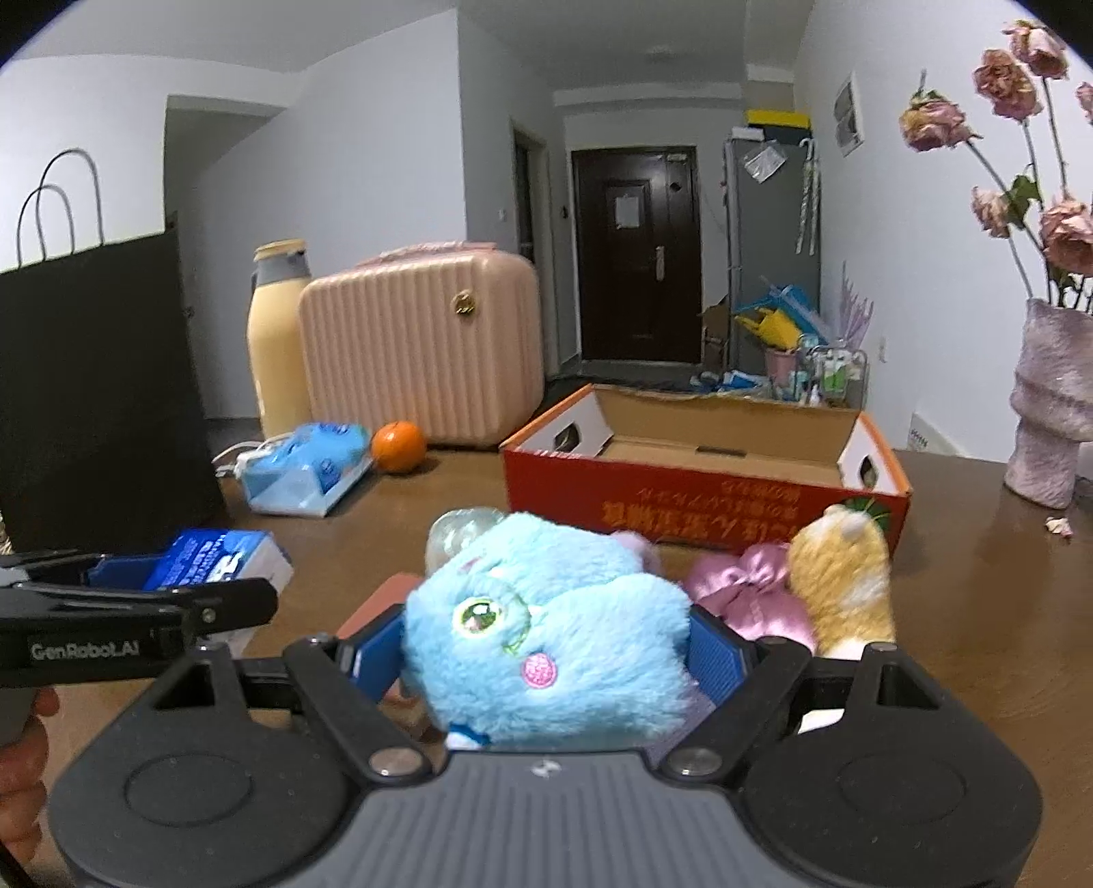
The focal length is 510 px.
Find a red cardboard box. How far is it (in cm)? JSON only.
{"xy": [692, 485], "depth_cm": 36.6}
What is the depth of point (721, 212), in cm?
398.0
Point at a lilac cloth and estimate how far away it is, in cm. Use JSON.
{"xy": [742, 590], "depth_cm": 23.1}
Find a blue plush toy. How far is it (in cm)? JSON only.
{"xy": [540, 639], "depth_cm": 11.7}
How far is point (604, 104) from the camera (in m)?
3.65
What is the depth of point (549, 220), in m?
3.81
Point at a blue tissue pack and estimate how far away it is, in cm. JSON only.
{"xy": [298, 476], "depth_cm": 46.4}
